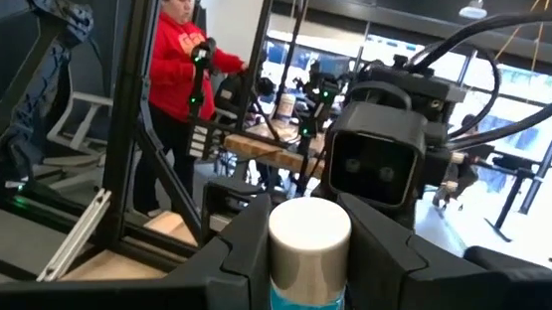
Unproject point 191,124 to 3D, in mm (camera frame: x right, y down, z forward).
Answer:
(-436, -157, 1682)

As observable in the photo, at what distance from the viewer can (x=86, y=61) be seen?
233.4cm

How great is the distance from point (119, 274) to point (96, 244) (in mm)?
77

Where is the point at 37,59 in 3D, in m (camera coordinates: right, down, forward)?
(-0.426, -0.171, 0.577)

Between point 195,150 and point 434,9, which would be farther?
point 434,9

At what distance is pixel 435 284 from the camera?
52mm

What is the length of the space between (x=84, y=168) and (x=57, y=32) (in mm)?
1880

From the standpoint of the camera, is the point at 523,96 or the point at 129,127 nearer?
the point at 129,127

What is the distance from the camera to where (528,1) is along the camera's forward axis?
11.370 feet

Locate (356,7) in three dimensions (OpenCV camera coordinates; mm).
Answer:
(977, -1789, 3909)

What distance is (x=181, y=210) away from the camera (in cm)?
50.1

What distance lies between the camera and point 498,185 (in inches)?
148.07

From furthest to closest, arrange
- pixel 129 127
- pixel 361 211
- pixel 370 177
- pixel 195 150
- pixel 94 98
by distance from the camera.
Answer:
pixel 94 98, pixel 195 150, pixel 129 127, pixel 370 177, pixel 361 211

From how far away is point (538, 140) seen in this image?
149.68 inches

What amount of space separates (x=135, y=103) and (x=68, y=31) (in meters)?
0.267

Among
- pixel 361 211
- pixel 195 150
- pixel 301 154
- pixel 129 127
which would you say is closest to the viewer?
pixel 361 211

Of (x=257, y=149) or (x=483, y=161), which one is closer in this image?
(x=257, y=149)

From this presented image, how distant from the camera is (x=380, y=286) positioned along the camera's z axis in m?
0.070

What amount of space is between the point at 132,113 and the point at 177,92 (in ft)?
4.018

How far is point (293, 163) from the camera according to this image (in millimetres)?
1462

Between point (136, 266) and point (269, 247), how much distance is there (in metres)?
0.514

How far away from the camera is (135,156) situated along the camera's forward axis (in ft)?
1.698

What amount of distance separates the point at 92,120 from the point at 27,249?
1760 mm
